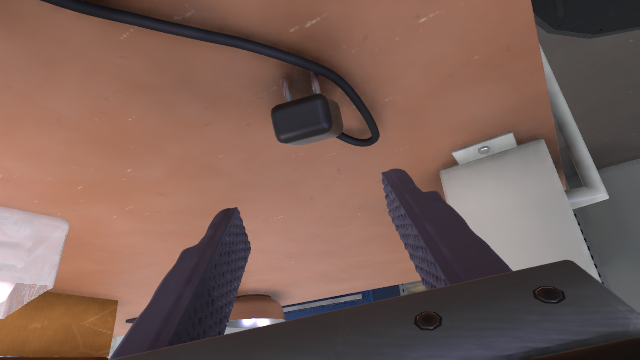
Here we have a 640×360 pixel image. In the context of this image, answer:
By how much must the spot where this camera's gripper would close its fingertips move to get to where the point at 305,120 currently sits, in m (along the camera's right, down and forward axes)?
(-0.005, -0.049, 0.027)

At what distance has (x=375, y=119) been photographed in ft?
0.92

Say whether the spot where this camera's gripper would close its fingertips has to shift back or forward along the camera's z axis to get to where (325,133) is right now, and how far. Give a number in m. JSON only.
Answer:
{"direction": "forward", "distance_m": 0.030}

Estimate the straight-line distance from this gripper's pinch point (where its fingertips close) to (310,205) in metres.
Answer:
0.23

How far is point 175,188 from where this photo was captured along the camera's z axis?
0.36 m

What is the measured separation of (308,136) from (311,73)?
1.63 inches

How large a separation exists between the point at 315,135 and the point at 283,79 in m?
0.04

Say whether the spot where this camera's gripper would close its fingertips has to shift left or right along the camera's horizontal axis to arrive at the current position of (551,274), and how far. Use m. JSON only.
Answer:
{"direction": "right", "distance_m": 0.045}

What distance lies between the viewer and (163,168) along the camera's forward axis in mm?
325

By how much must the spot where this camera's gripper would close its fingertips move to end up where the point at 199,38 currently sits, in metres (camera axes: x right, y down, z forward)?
(-0.059, -0.088, 0.008)

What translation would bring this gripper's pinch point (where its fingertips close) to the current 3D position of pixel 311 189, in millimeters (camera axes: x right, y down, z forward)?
(-6, -6, 195)

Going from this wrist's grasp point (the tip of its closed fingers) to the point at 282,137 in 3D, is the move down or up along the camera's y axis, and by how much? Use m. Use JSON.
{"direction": "up", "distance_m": 0.040}

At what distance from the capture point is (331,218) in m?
0.45

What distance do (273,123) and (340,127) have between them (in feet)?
0.14

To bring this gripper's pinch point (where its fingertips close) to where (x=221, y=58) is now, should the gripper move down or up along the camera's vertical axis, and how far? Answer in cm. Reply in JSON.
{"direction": "up", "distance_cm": 8.6}

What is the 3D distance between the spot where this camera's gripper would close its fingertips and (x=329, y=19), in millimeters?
102

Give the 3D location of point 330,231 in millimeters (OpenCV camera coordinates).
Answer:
(14, 68, 495)

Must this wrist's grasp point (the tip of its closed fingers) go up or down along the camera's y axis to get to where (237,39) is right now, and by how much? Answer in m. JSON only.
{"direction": "up", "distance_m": 0.090}

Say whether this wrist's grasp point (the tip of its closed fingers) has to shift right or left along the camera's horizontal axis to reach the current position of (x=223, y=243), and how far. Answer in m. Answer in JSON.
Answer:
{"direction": "left", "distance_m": 0.036}

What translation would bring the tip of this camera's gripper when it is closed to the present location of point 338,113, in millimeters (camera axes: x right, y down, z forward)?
(14, -57, 48)
